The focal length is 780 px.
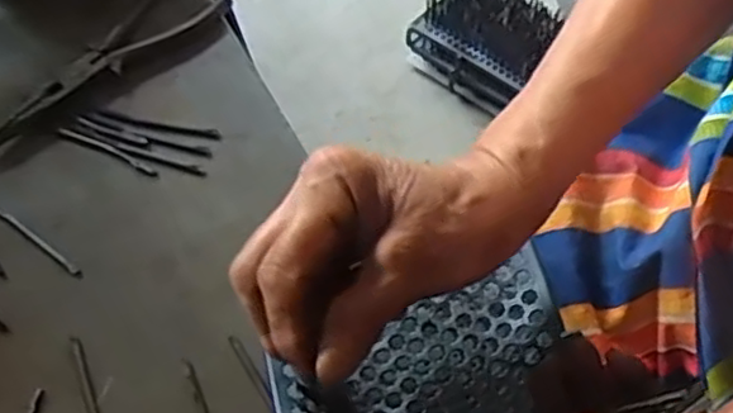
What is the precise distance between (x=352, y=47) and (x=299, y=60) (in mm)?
86

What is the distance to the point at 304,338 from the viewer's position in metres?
0.293

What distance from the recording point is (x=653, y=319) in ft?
1.450

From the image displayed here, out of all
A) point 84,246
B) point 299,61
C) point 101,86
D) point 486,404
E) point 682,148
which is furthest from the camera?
point 299,61

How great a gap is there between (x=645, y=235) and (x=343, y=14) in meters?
0.979

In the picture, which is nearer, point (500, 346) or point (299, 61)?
point (500, 346)

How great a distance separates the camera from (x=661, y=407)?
0.990ft

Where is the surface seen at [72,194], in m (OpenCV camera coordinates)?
(-0.187, -0.005, 0.553)

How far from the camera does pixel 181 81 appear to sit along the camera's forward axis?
58.7 cm

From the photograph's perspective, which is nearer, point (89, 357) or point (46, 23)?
point (89, 357)

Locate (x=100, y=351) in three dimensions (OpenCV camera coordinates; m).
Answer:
(-0.156, 0.088, 0.493)

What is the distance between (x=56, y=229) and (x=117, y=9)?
0.179 m

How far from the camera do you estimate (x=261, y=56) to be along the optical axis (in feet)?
4.334

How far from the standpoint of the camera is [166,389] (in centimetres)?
47.6

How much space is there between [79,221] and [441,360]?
0.278 metres

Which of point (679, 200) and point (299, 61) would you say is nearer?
point (679, 200)

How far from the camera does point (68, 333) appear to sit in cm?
50.2

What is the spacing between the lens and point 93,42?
23.85 inches

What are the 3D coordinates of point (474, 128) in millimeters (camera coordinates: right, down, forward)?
(167, -119, 1208)

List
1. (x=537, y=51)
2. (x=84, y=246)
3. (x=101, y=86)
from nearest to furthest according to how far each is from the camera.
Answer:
(x=84, y=246), (x=101, y=86), (x=537, y=51)

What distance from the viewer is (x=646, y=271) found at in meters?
0.428

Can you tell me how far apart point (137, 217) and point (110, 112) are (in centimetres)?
8.6

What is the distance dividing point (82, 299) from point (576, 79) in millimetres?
340
